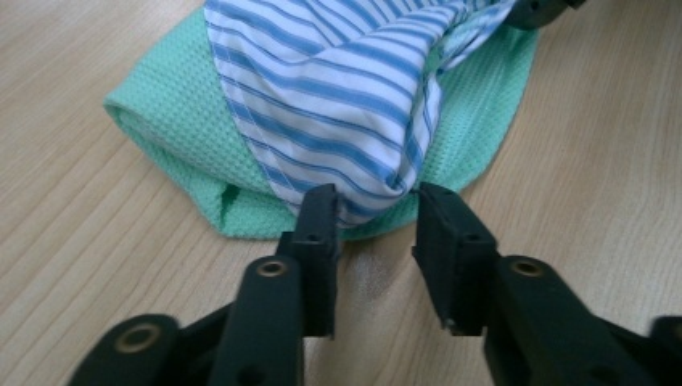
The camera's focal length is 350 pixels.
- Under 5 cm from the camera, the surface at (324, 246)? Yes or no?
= No
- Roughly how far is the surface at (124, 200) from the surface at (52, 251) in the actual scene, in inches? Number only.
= 1.2
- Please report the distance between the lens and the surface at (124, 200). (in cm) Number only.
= 13.6
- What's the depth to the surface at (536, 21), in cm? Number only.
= 14.0
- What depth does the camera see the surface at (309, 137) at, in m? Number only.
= 0.110
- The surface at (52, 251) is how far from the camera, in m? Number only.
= 0.128
